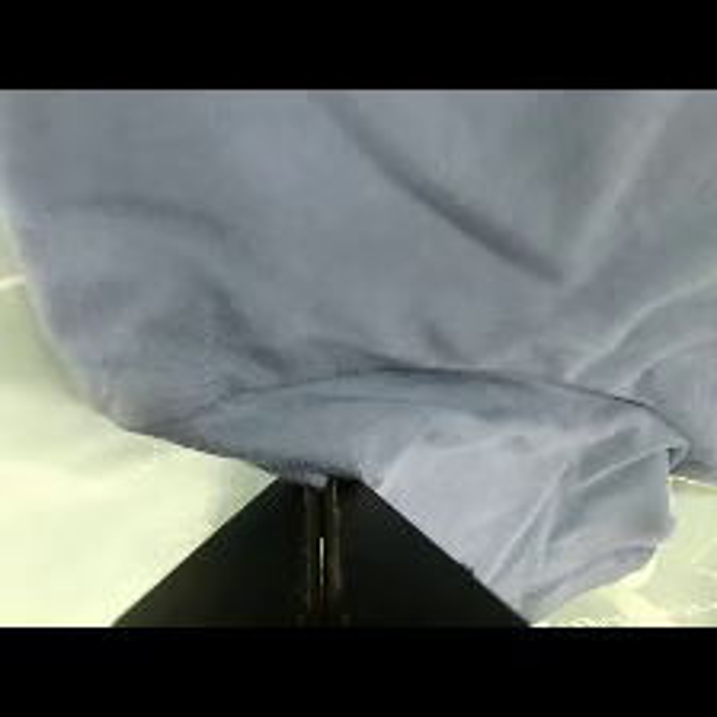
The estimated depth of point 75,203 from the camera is 11.5 centimetres.
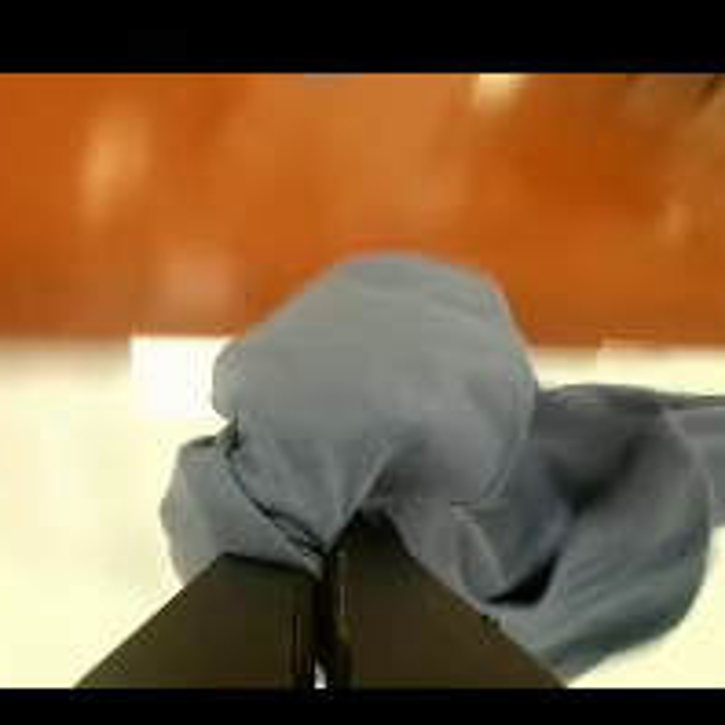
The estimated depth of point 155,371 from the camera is 74.9 centimetres.
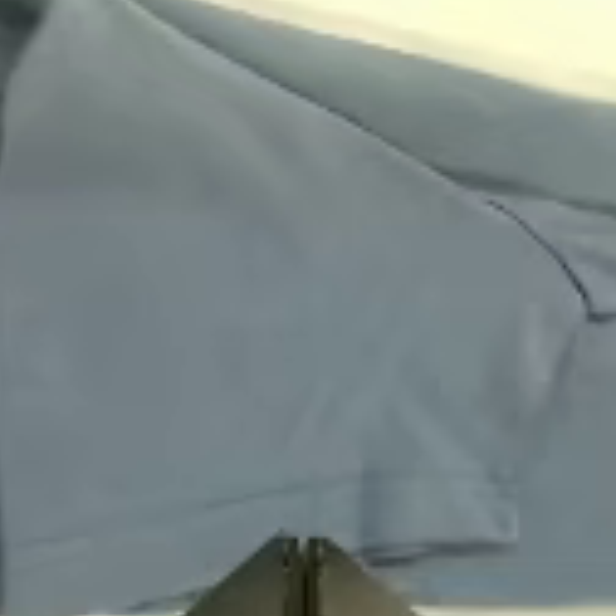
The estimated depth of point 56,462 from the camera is 30.9 centimetres.
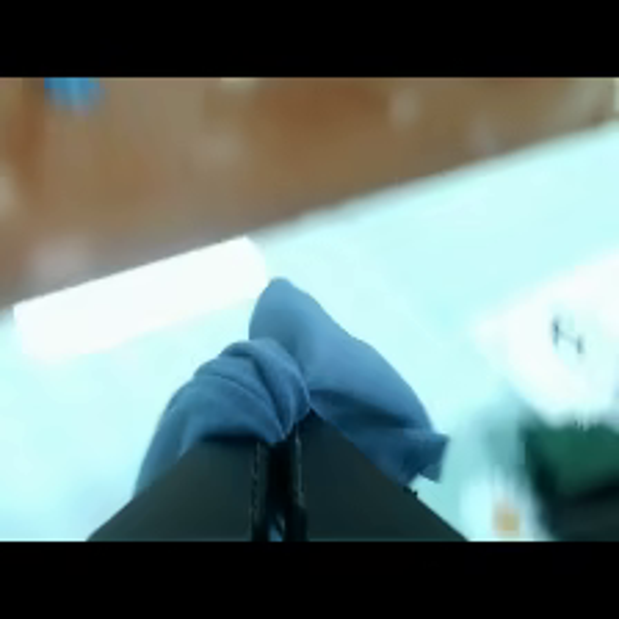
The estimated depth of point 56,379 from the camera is 68.1 centimetres.
